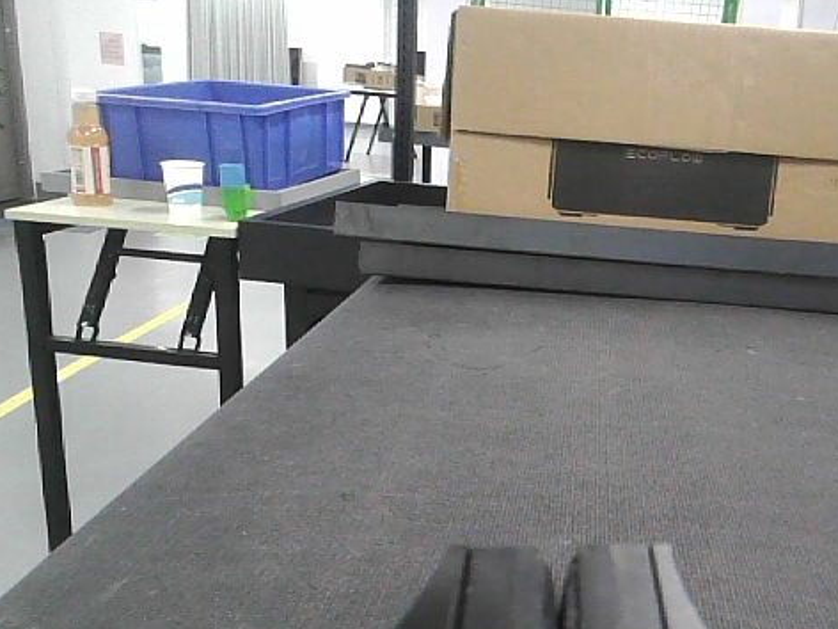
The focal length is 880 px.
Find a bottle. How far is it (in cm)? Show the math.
Position in the image: (87, 134)
Edges: (85, 90), (92, 204)
Size in the image = sqrt((92 - 85)**2 + (204 - 90)**2) = 114 px
Physical size ~ 20.1 cm
Distance from the camera = focal length * physical size / size in the image = 880 * 20.1 / 114 = 155.2 cm
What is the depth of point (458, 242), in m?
0.96
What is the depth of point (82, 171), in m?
1.57
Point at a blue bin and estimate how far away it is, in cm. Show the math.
Position in the image: (284, 130)
Edges: (103, 124), (344, 142)
Size in the image = sqrt((344 - 103)**2 + (142 - 124)**2) = 242 px
Physical size ~ 45.7 cm
Distance from the camera = focal length * physical size / size in the image = 880 * 45.7 / 242 = 166.2 cm
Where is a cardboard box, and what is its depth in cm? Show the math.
Position in the image: (737, 130)
Edges: (659, 227), (674, 23)
Size in the image = sqrt((674 - 659)**2 + (227 - 23)**2) = 205 px
Physical size ~ 21.3 cm
Distance from the camera = focal length * physical size / size in the image = 880 * 21.3 / 205 = 91.4 cm
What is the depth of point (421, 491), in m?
0.50
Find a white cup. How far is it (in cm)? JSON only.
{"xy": [181, 175], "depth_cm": 149.0}
